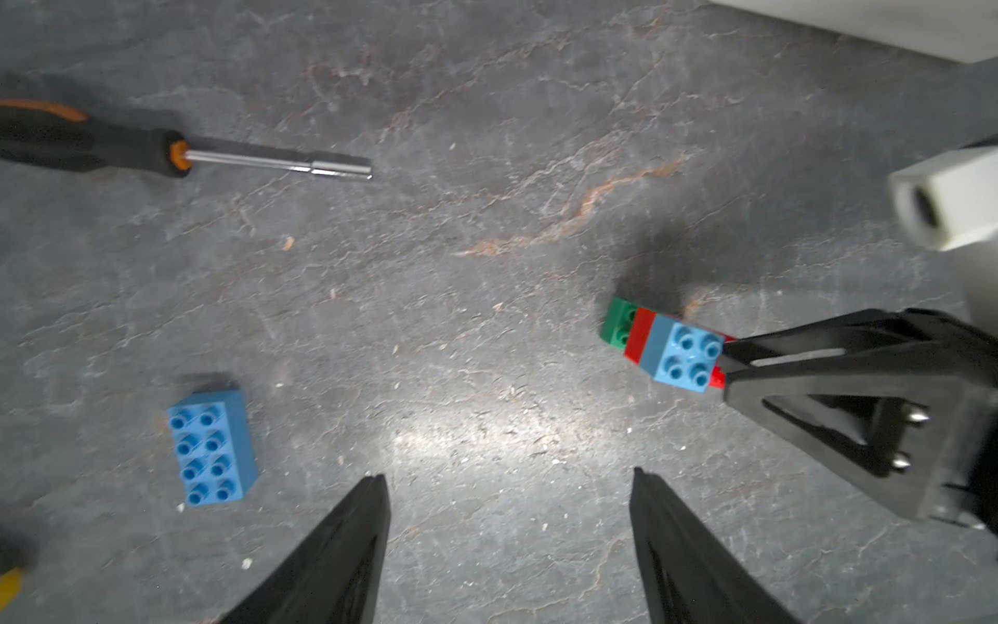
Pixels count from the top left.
(1) If a plan requires the small blue brick at 681,354 to be left of the gripper in the camera view, is that requirement met?
Solution: no
(2) Swiping the long blue studded brick at 213,449 away from the gripper: right or left, from the camera's view?
Solution: left
(3) A point one quarter of the way from the long blue studded brick at 213,449 toward the small blue brick at 681,354 lies on which side of the long blue studded brick at 213,449, left or right?
Solution: right
